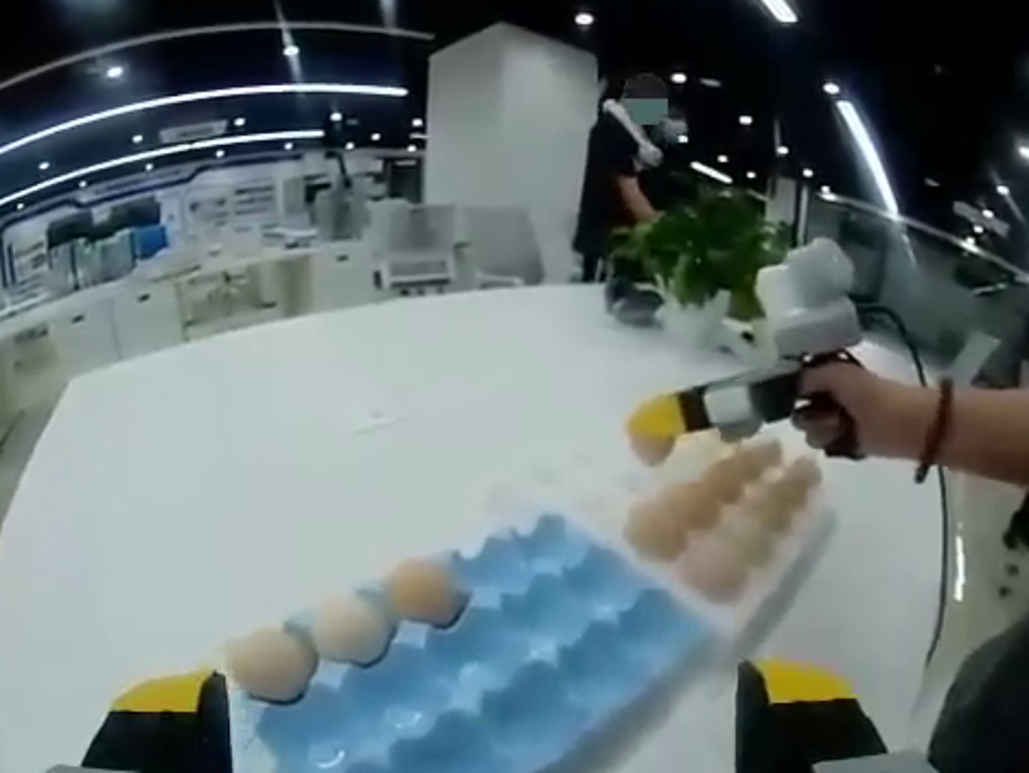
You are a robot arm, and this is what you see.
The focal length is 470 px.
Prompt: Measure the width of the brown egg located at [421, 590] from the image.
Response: Looks like 4.7 centimetres.

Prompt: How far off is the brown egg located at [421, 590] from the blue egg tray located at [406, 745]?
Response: approx 9.0 centimetres

